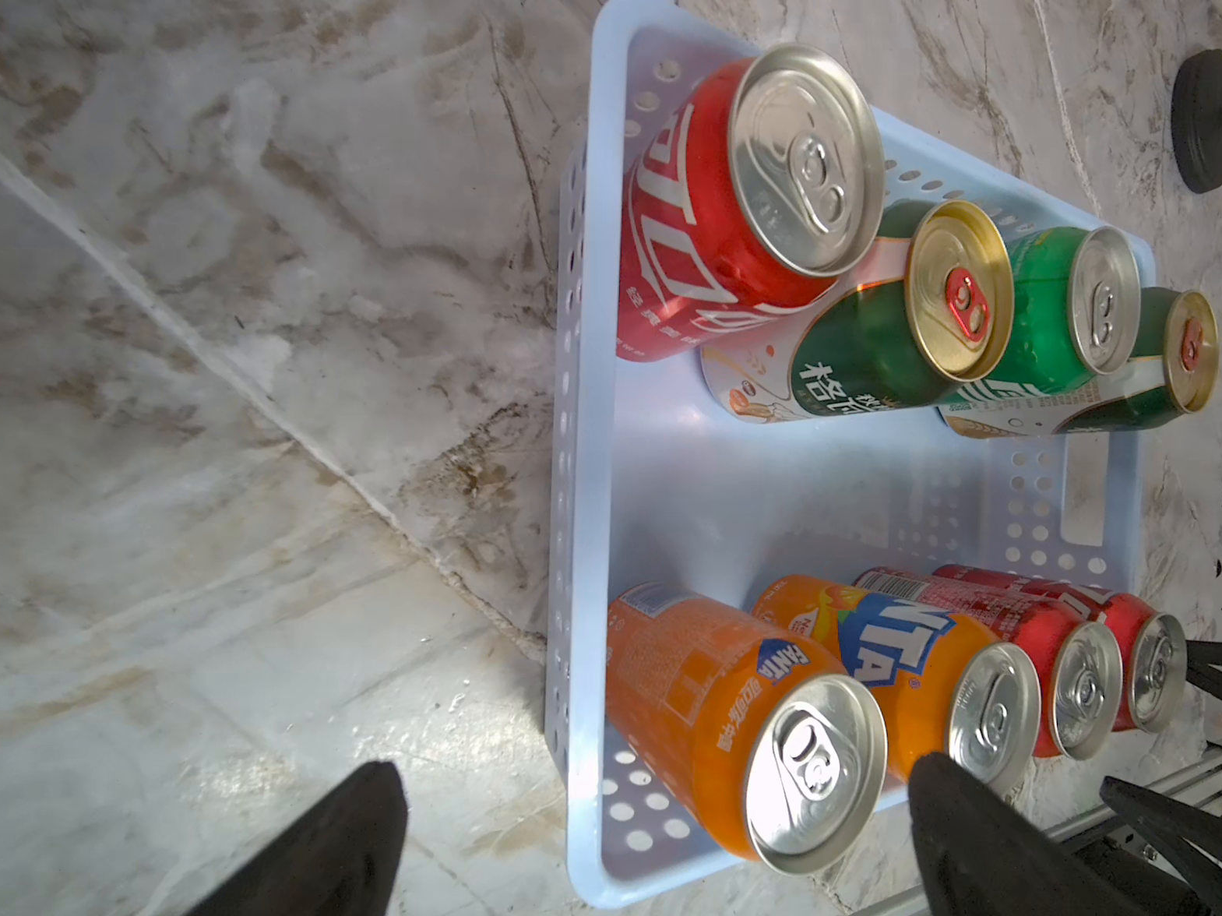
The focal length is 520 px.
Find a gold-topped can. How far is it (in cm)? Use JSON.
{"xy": [905, 332], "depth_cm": 16.3}
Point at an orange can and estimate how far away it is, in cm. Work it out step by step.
Pixel: (738, 709)
Endpoints: (668, 786), (814, 643)
Apparent span = sqrt((814 - 668)^2 + (786 - 643)^2) = 204 px
Actual span: about 6.2 cm
Distance = focal length * actual span / apparent span = 520 * 6.2 / 204 = 15.8 cm
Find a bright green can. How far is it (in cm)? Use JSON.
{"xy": [1076, 274], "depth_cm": 20.0}
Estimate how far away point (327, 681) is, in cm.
19.3
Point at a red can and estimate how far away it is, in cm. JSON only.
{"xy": [754, 183], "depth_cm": 13.3}
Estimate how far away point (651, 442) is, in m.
0.246
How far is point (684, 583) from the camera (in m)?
0.257
